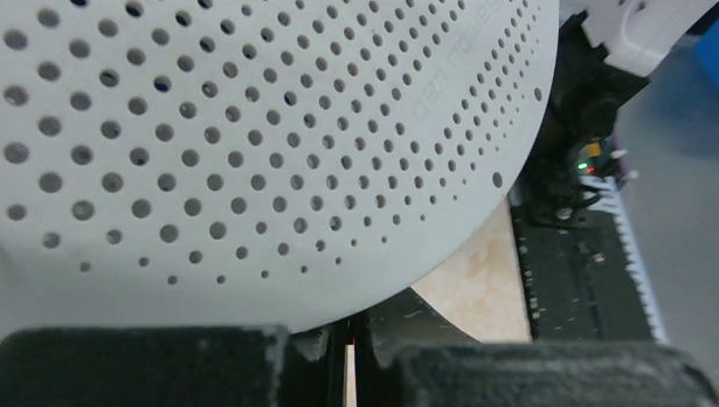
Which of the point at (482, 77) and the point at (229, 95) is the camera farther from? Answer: point at (482, 77)
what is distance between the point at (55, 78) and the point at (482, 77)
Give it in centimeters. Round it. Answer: 8
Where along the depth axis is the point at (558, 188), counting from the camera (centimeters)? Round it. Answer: 52
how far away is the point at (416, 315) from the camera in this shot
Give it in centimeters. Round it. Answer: 9
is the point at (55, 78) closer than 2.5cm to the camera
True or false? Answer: false
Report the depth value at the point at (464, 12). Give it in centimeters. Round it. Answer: 10
